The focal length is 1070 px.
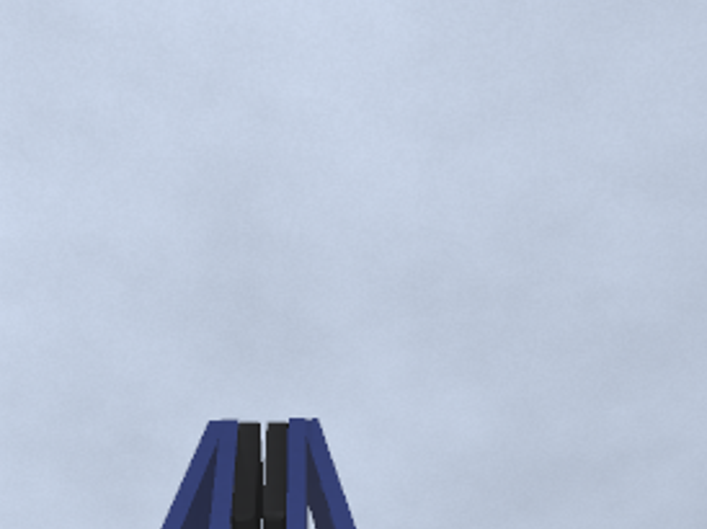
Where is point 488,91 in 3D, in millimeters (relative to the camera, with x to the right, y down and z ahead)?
(26, -33, 210)

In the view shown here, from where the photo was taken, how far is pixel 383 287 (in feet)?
0.77

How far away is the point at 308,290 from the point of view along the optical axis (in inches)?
9.18

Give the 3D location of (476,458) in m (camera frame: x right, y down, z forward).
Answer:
(0.030, 0.048, 0.263)

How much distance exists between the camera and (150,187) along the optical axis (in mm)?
217

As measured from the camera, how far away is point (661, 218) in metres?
0.23

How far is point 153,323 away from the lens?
236 mm

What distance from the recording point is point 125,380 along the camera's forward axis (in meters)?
0.24

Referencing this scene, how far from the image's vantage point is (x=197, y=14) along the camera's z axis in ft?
0.65

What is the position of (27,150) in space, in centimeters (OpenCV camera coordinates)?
(-6.5, -2.3, 21.1)

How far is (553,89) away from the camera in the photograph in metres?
0.21

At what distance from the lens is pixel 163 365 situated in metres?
0.24
